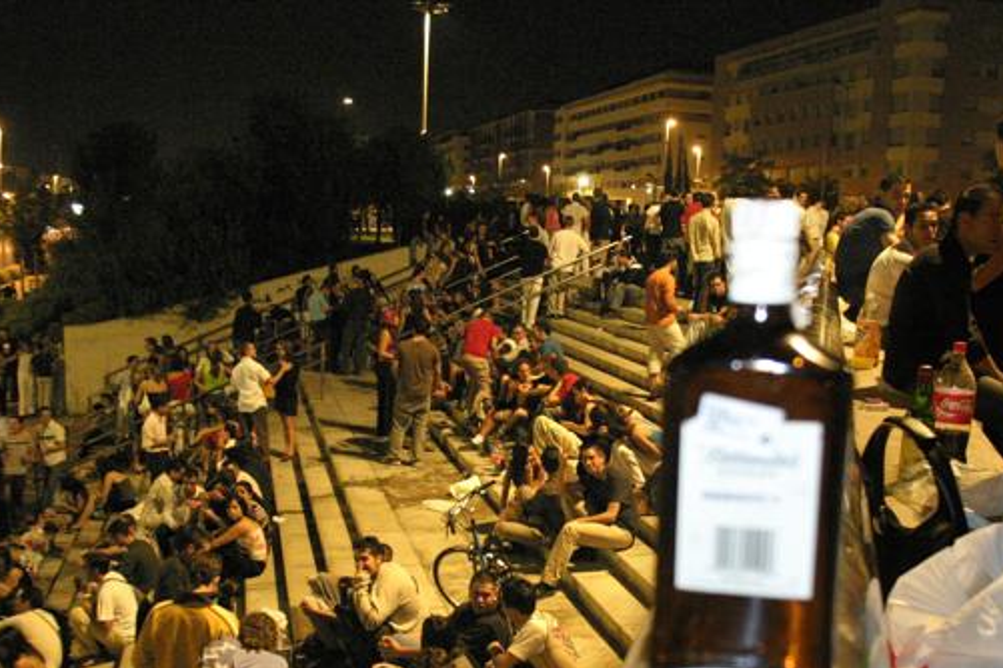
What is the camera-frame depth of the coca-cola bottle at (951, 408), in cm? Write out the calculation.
Edges: (964, 341), (950, 456)
Physical size across the line of sight ≈ 33.5 cm
Size in pixels = √((964 - 950)² + (456 - 341)²) = 116 px
Focal length ≈ 950 px
Distance = focal length · physical size / size in pixels = 950 · 33.5 / 116 = 274.4 cm
